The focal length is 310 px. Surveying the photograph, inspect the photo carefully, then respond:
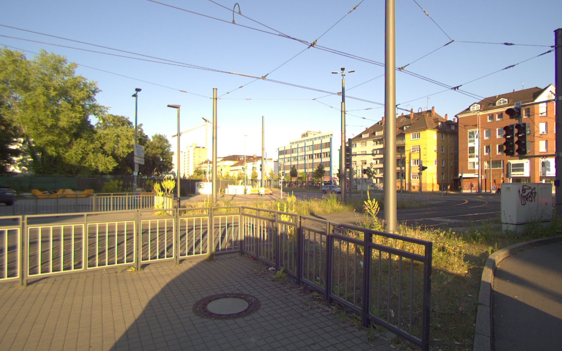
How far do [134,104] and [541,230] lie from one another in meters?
26.5

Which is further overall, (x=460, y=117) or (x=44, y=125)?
(x=460, y=117)

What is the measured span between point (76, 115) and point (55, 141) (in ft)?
21.9

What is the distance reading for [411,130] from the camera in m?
78.4

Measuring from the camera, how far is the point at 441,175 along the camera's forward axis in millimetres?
78890

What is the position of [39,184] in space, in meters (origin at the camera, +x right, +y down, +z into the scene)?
(-29.80, 1.06, 37.74)

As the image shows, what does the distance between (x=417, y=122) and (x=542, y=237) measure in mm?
77407

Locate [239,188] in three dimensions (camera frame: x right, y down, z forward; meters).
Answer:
(-6.84, 2.01, 50.42)

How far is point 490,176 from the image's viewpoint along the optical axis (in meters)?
64.3

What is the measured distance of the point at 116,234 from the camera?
863 centimetres

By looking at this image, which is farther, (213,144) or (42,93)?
(42,93)

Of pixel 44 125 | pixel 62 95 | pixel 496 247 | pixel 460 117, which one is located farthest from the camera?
pixel 460 117

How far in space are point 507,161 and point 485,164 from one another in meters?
4.09

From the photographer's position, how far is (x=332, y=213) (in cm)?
1483

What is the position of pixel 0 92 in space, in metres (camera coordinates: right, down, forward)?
(-38.79, -11.09, 42.32)

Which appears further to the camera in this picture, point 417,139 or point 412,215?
point 417,139

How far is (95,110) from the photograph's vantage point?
55.3 m

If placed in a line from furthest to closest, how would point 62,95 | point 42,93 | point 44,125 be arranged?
point 62,95 → point 44,125 → point 42,93

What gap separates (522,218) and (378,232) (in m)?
4.93

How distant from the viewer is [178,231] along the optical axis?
30.0ft

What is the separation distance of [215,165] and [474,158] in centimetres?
6744

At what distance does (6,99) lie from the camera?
155 ft

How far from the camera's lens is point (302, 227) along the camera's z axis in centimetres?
1014
